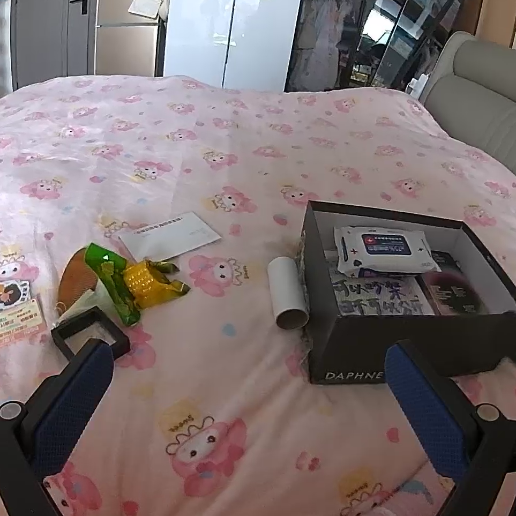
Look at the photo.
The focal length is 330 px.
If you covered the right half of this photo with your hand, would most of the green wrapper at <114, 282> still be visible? Yes.
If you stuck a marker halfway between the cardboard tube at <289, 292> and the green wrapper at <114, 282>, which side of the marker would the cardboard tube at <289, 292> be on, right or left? Right.
